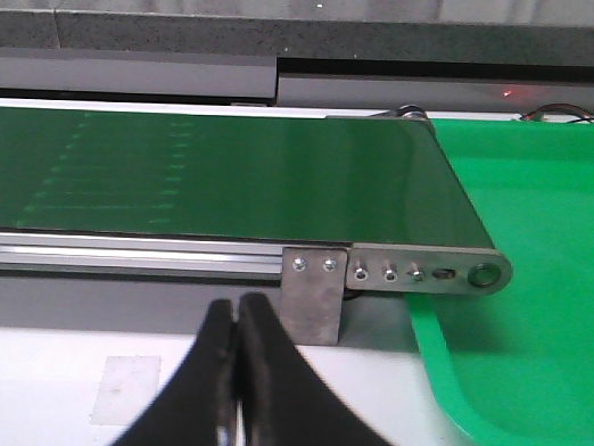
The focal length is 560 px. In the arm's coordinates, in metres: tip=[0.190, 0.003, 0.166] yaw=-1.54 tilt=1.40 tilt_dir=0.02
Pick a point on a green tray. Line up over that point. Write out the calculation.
Green tray: pixel (521, 270)
Where the gripper would land: below the picture
Error right in the picture ≈ 0.194 m
Error up in the picture ≈ 0.213 m
Picture right, in the arm's axes = (cos(yaw), sin(yaw)) = (cos(-1.54), sin(-1.54)) = (0.031, -1.000)
Picture up, in the arm's axes = (-sin(yaw), cos(yaw)) = (1.000, 0.031)
Move = error right * picture right + error up * picture up = 0.194 * (0.031, -1.000) + 0.213 * (1.000, 0.031) = (0.219, -0.187) m
Target = tip + move = (0.190, 0.003) + (0.219, -0.187) = (0.409, -0.184) m
Length of the move = sqrt(0.219^2 + (-0.187)^2) = 0.288 m
Lined up before moving (within 0.02 m)? 0.288 >= 0.02, so no
